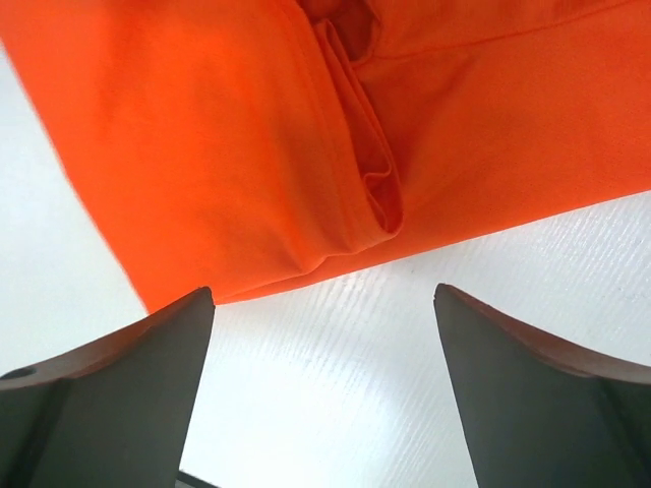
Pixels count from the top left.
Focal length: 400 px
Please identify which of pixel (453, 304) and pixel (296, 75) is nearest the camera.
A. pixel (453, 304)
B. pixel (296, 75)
A
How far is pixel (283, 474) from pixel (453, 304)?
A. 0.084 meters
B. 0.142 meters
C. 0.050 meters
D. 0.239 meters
D
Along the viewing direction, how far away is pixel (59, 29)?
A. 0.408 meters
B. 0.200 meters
B
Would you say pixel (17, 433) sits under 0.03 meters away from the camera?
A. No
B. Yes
A
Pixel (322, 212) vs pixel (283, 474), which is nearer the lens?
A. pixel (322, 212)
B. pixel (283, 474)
A
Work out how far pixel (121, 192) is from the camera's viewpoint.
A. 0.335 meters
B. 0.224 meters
B
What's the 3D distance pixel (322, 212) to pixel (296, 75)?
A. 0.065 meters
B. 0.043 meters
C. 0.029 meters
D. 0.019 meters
A
